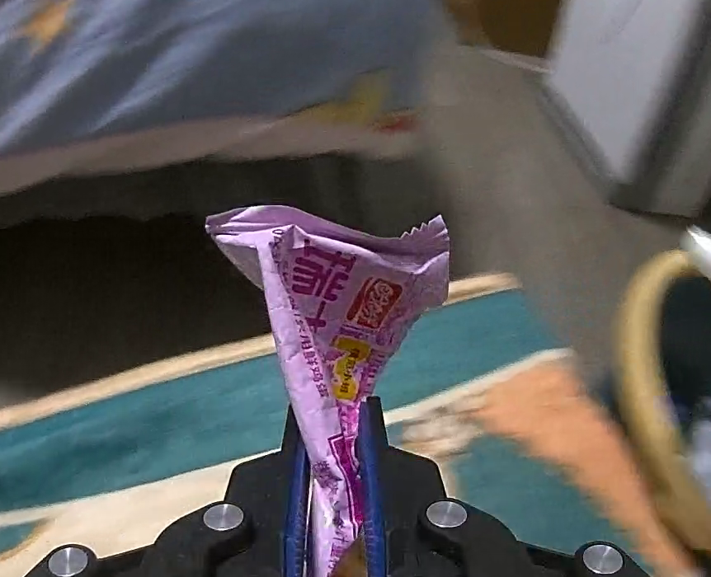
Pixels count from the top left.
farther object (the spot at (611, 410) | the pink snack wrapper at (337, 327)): spot at (611, 410)
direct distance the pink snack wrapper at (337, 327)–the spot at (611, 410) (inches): 9.2
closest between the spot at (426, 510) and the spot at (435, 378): spot at (426, 510)
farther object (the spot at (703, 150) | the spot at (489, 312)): spot at (703, 150)
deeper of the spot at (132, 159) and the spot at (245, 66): spot at (132, 159)
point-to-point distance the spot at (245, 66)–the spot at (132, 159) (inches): 4.6
